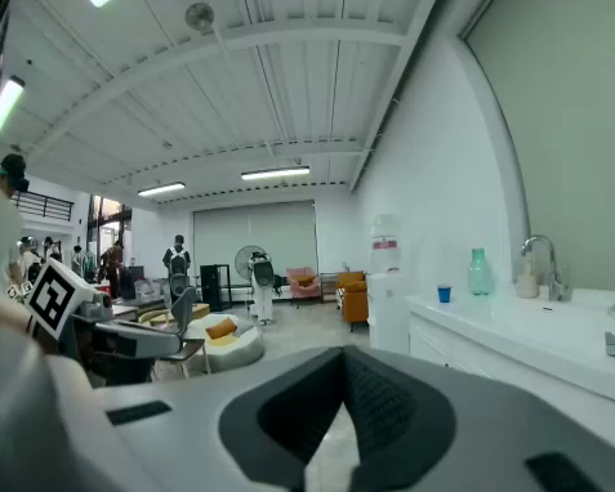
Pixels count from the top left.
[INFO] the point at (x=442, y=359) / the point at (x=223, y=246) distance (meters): 4.963
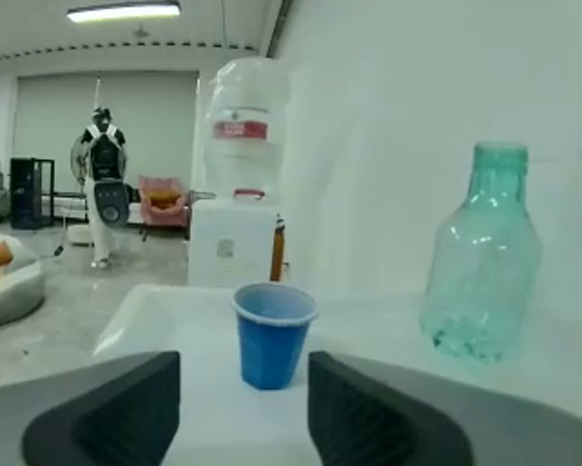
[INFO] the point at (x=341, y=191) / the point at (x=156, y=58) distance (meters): 4.038
